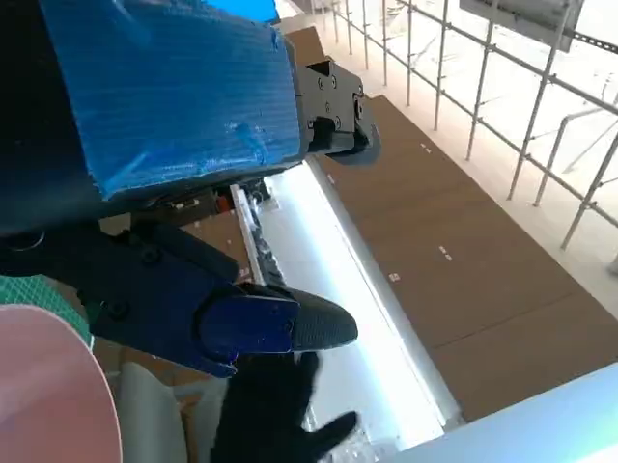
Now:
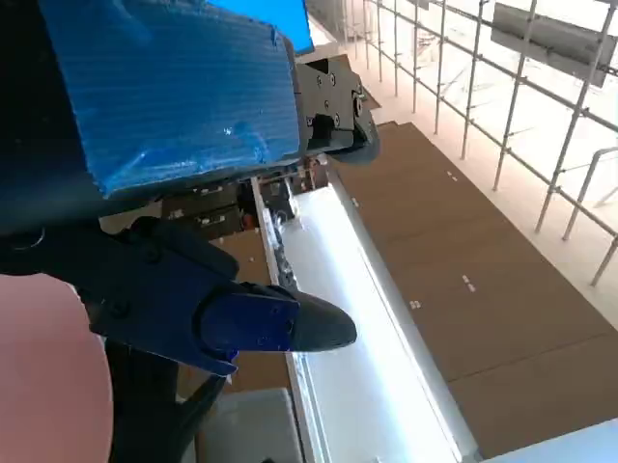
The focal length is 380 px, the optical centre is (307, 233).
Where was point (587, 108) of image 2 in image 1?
[554, 74]
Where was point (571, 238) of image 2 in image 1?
[541, 204]
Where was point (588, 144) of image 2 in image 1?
[556, 110]
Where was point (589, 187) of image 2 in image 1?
[558, 153]
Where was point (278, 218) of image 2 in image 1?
[254, 199]
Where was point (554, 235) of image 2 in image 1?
[526, 202]
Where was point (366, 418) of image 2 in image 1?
[352, 391]
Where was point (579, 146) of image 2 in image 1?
[547, 112]
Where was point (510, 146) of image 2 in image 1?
[481, 115]
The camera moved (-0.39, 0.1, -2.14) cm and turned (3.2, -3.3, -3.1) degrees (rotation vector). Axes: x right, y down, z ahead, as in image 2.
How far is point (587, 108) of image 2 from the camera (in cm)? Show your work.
In image 1: (554, 74)
Lens distortion: small
Corrected for the turn = (554, 74) rotated by (-3.2, 3.3, 3.1) degrees = (589, 107)
Disparity in x = 589 − 587 = 2 px, too small to triangulate
Estimated depth ≈ 236.9 cm
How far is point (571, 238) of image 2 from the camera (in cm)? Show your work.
In image 1: (541, 204)
Lens distortion: small
Corrected for the turn = (541, 204) rotated by (-3.2, 3.3, 3.1) degrees = (573, 238)
Disparity in x = 573 − 571 = 2 px, too small to triangulate
Estimated depth ≈ 242.3 cm
